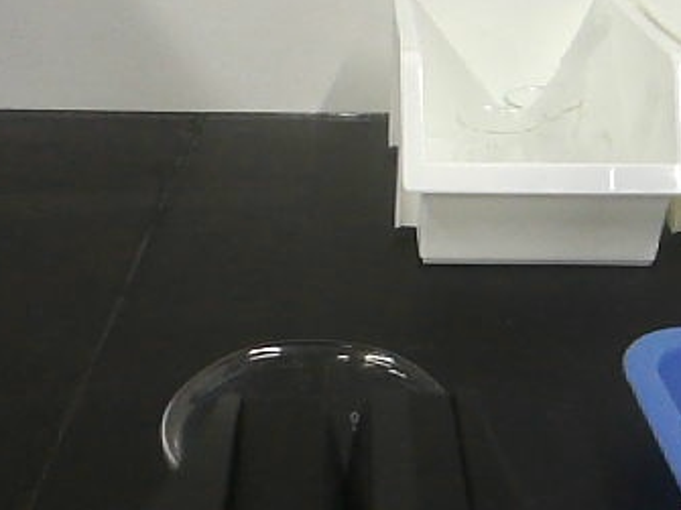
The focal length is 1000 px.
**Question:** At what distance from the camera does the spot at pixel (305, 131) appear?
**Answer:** about 0.75 meters

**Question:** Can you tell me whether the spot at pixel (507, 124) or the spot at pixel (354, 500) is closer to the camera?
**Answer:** the spot at pixel (354, 500)

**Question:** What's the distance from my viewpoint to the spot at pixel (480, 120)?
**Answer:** about 0.71 meters

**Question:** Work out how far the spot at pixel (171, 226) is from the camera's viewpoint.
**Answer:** about 0.60 meters

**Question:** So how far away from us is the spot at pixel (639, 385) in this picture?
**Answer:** about 0.39 meters

